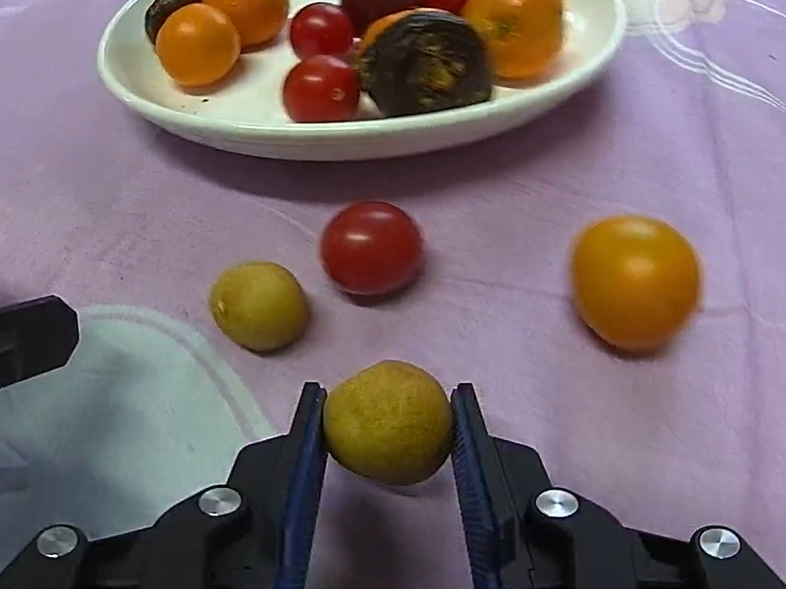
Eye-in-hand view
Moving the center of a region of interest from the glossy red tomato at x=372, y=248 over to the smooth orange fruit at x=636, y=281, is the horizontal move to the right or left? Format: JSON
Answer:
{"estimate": "right"}
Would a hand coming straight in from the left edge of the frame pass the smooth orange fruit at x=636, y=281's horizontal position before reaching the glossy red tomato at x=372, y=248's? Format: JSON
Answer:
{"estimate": "no"}
